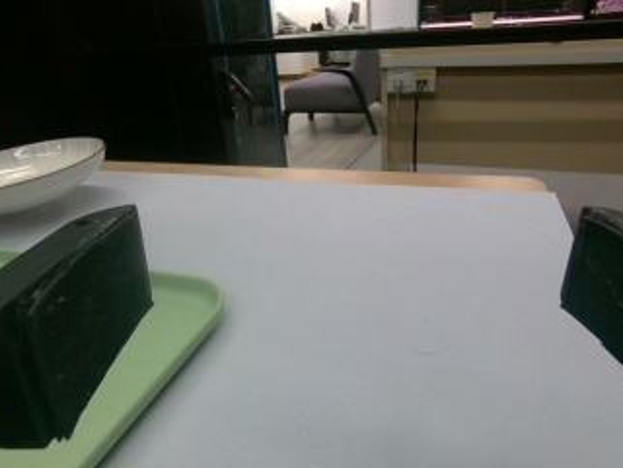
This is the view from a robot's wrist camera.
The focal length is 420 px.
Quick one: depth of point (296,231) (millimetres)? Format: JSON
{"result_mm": 374}
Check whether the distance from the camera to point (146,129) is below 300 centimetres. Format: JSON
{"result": true}
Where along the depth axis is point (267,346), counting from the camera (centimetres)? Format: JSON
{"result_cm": 24.4}
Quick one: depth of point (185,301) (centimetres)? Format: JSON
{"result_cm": 28.2}
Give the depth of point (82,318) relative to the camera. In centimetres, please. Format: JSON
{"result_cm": 7.1}
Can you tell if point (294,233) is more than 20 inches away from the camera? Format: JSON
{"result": false}
